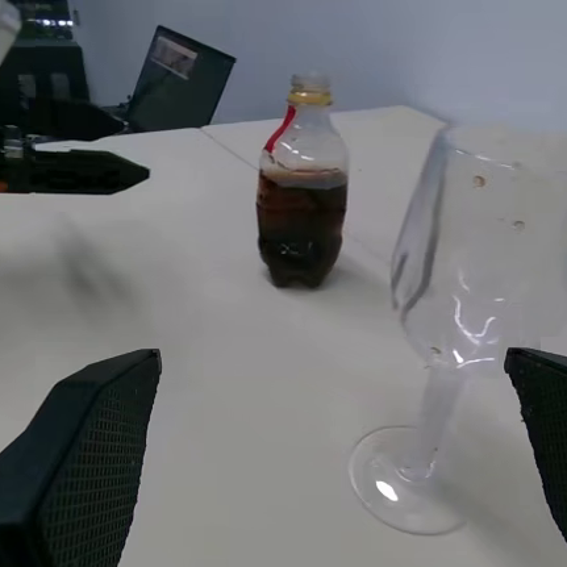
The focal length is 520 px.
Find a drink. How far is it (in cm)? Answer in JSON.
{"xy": [301, 204], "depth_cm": 36.8}
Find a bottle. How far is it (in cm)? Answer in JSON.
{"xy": [304, 165], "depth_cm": 35.6}
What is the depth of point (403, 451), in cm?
28.6
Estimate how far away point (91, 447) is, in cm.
6.9
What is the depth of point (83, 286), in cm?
38.7
